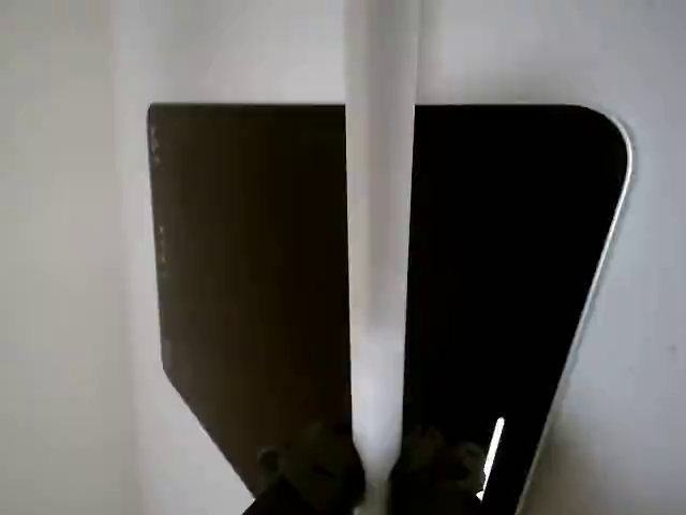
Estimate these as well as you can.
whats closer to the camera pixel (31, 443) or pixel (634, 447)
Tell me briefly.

Should be pixel (634, 447).

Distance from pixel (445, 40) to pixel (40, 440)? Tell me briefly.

Best guess: 524 mm.

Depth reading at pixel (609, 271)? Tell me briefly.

About 64 mm.

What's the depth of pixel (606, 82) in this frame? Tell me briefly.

The depth is 60 mm.

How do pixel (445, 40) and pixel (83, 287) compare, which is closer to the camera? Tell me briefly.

That's pixel (445, 40).

